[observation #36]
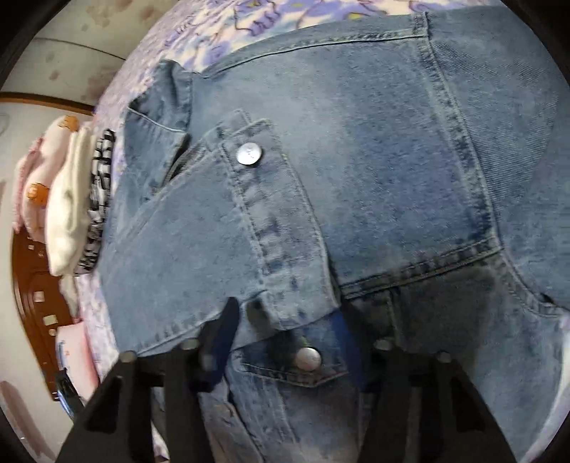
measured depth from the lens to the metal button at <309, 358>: 11.4 cm
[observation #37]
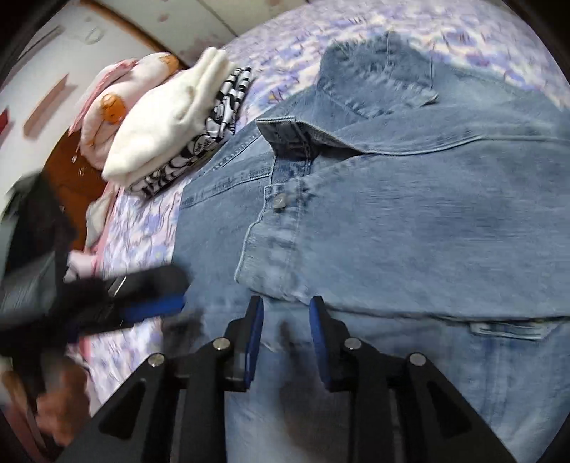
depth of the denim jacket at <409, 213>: 12.9 cm
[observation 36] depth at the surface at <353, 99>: 10.1 cm
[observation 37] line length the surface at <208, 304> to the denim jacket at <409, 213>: 19.1 cm
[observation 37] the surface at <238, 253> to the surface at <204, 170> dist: 16.0 cm
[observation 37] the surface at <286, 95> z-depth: 27.0 cm
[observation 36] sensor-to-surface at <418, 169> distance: 8.6 cm
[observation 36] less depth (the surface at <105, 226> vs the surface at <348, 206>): The surface at <348, 206>
